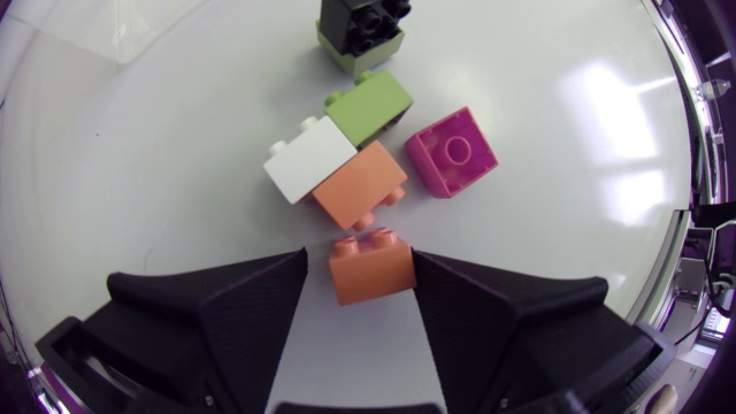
### If a loop walks image rows from top to bottom, which of the orange brick at (372, 263) or the green brick at (363, 109) does it hit last?
the orange brick

### If the picture were mirrored top-to-bottom, would the orange brick at (372, 263) then sit nearer the top edge than the green brick at (363, 109)?
yes

